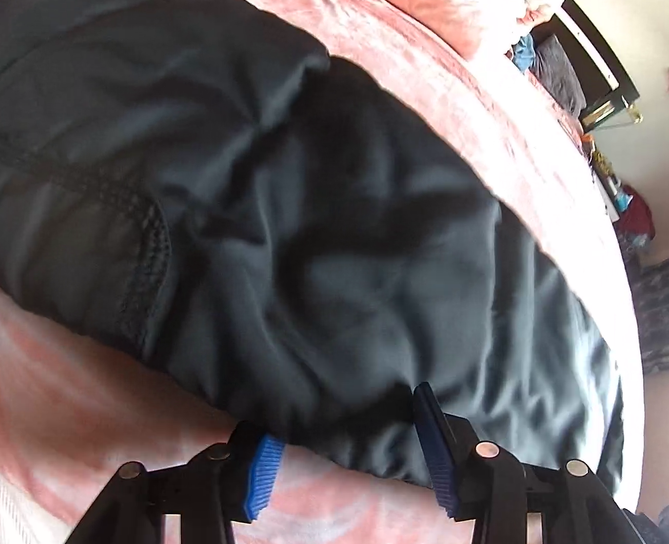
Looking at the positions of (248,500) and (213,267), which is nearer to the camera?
(248,500)

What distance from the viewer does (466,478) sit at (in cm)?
6.0

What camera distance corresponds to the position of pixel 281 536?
0.085 meters

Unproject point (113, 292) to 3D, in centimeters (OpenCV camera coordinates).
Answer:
(-6.4, 0.4, 7.4)

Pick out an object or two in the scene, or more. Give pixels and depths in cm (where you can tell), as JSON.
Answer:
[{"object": "pink bedspread", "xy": [72, 412]}, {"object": "black pants", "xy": [271, 227], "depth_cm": 11.5}]

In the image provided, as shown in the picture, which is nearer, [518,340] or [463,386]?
[463,386]

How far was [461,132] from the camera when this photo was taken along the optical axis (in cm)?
27.7

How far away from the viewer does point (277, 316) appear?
0.341 ft

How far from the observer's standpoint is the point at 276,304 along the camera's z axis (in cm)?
10.6

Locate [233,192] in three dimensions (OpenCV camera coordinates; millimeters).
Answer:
(-37, -30, 109)

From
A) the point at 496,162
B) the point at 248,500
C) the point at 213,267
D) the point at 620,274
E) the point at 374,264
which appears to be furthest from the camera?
the point at 620,274

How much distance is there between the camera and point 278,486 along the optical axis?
0.317 feet

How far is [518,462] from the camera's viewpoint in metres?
0.058

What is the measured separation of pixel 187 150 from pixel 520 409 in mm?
214

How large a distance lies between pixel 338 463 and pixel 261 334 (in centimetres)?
5.7

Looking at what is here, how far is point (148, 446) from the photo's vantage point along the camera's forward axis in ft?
0.263

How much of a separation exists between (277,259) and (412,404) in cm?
7.4

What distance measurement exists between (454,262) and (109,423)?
15.7cm
